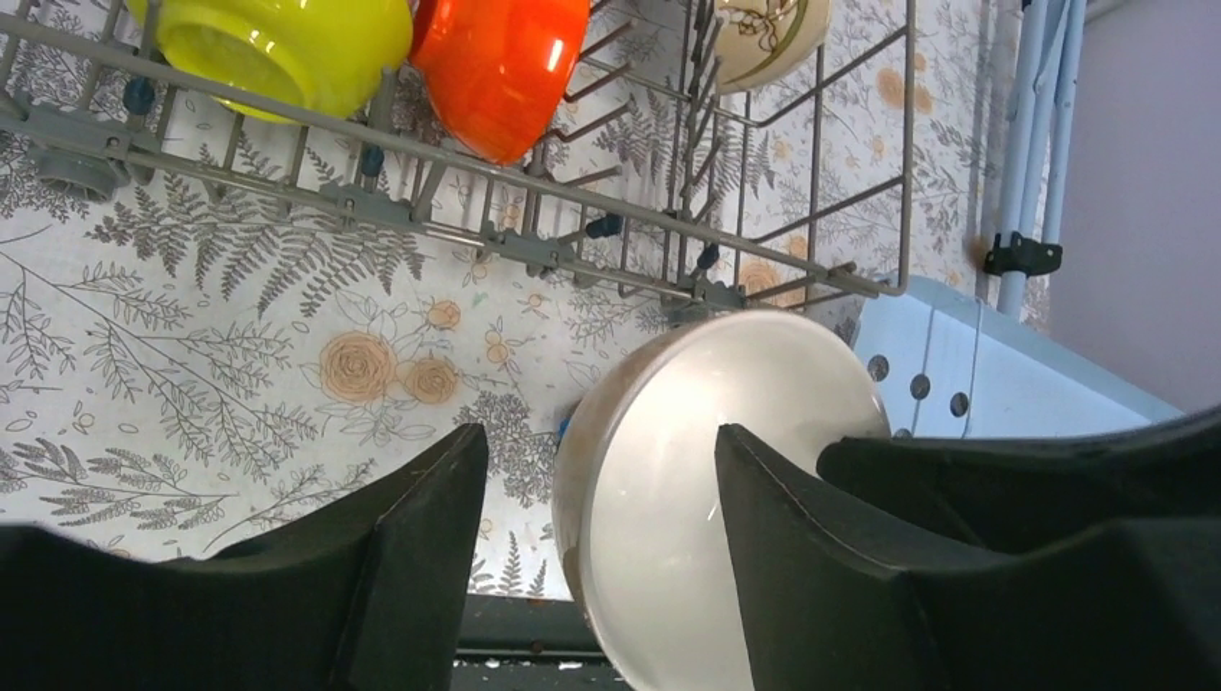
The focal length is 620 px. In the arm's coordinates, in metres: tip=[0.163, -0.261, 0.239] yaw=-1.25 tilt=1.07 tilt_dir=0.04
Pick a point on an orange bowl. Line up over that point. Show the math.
Orange bowl: pixel (497, 46)
Spot straight below the gripper: (598, 430)
Error right in the image ~ 0.003 m
Error up in the image ~ 0.171 m
Image right, in the arm's axes = (cos(yaw), sin(yaw)) = (cos(-1.25), sin(-1.25)) = (0.315, -0.949)
Image up, in the arm's axes = (-sin(yaw), cos(yaw)) = (0.949, 0.315)
Move = error right * image right + error up * image up = 0.003 * (0.315, -0.949) + 0.171 * (0.949, 0.315) = (0.163, 0.051) m
Target = tip + move = (0.163, -0.261) + (0.163, 0.051) = (0.326, -0.210) m
Distance to move = sqrt(0.163**2 + 0.051**2) = 0.171 m
Already lined up (within 0.02 m)? 0.171 >= 0.02, so no
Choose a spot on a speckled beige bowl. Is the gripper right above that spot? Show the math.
Speckled beige bowl: pixel (773, 35)
Spot straight below the gripper: (598, 430)
Error right in the image ~ 0.159 m
Error up in the image ~ 0.222 m
Image right, in the arm's axes = (cos(yaw), sin(yaw)) = (cos(-1.25), sin(-1.25)) = (0.315, -0.949)
Image up, in the arm's axes = (-sin(yaw), cos(yaw)) = (0.949, 0.315)
Move = error right * image right + error up * image up = 0.159 * (0.315, -0.949) + 0.222 * (0.949, 0.315) = (0.261, -0.081) m
Target = tip + move = (0.163, -0.261) + (0.261, -0.081) = (0.424, -0.342) m
Distance to move = sqrt(0.261**2 + (-0.081)**2) = 0.273 m
Lined up (within 0.02 m)? 0.273 >= 0.02, so no
